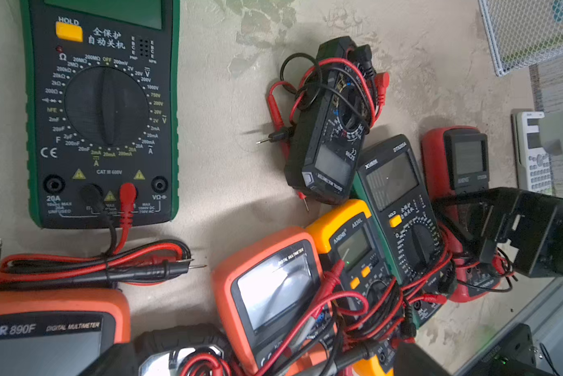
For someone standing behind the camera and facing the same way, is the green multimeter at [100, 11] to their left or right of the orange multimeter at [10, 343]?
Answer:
right
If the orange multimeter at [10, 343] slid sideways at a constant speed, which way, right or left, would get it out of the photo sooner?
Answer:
left
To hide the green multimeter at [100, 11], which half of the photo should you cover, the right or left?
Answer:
left
